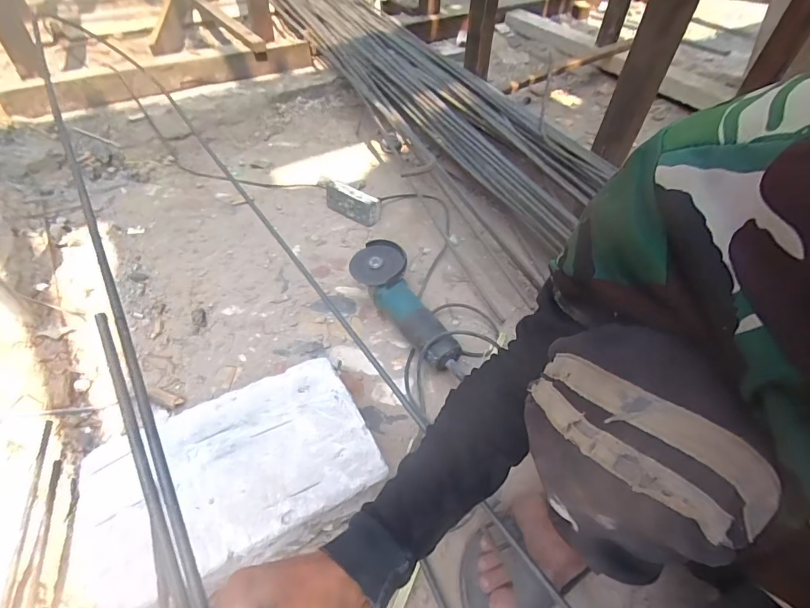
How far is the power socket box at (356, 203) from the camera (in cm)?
97.9
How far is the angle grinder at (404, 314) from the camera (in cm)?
74.7
